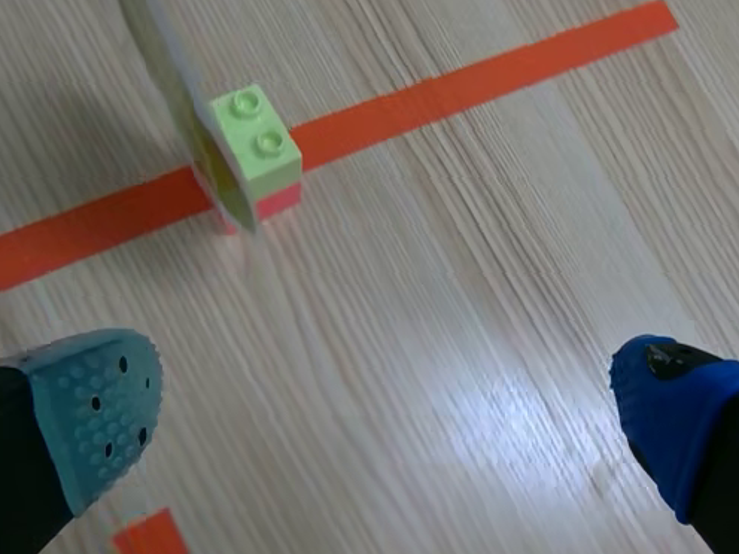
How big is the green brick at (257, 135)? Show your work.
True size ~ 3.3 cm
Edge pixels: (238, 92), (281, 188)
Size in pixels = sqrt((281 - 238)**2 + (188 - 92)**2) = 105 px
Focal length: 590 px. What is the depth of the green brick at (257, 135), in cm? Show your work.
Distance from the camera = focal length * true size / size in pixels = 590 * 3.3 / 105 = 18.5 cm
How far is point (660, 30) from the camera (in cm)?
30.3
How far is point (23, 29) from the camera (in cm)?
22.8
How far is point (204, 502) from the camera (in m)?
0.210
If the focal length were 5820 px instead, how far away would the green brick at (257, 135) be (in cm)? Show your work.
Distance from the camera = focal length * true size / size in pixels = 5820 * 3.3 / 105 = 182.9 cm
